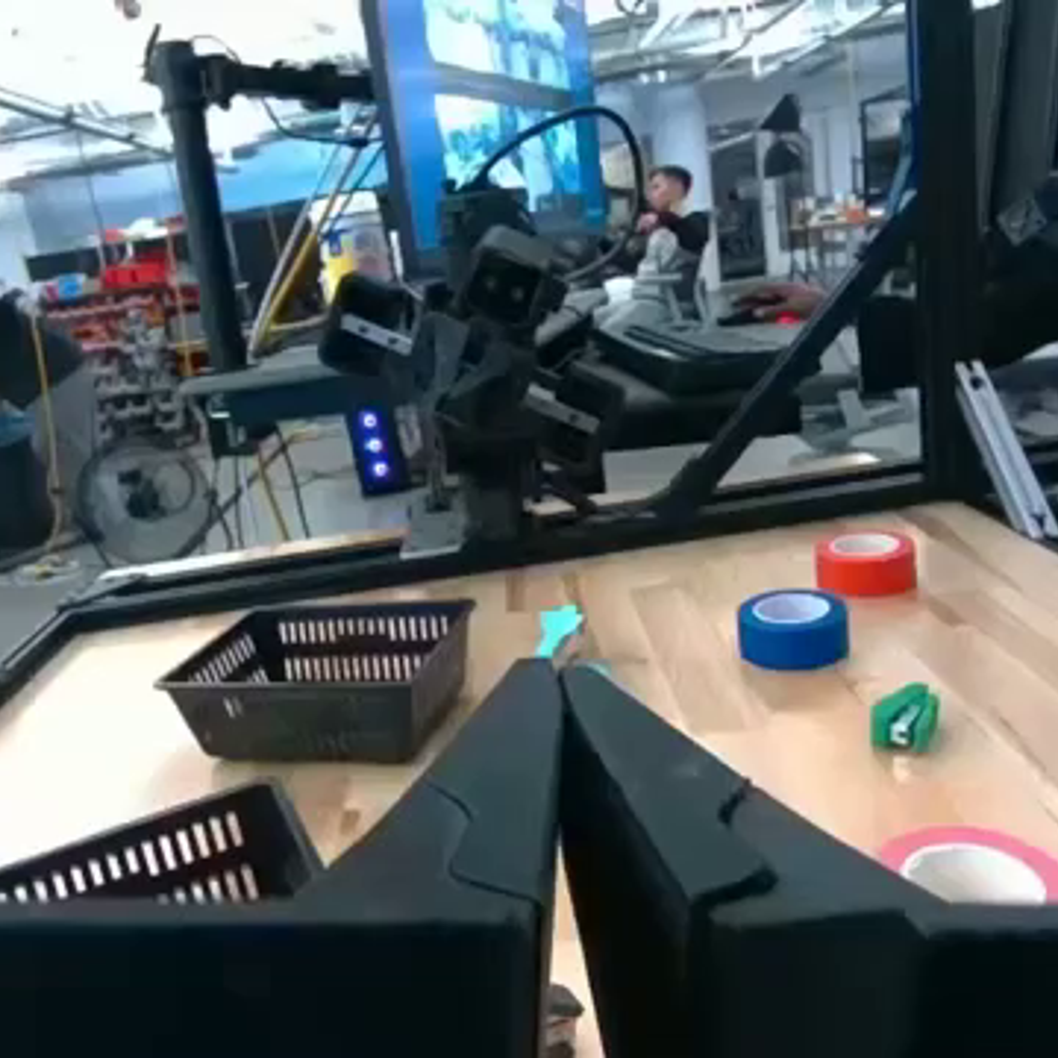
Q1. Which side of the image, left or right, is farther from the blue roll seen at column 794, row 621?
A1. left

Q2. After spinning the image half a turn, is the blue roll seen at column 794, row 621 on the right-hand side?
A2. no

